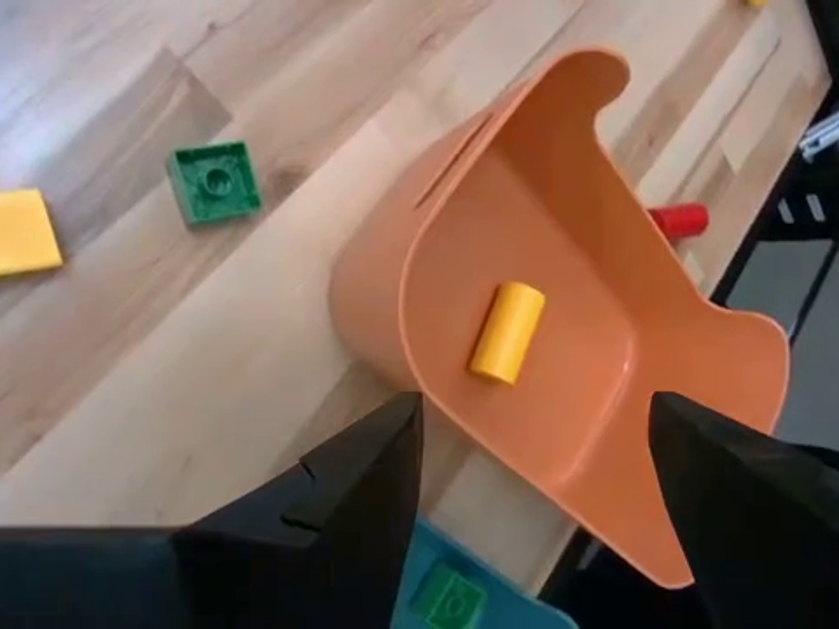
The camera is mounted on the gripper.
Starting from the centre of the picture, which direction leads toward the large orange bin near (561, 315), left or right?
right
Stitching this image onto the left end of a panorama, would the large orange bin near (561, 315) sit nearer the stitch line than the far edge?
yes
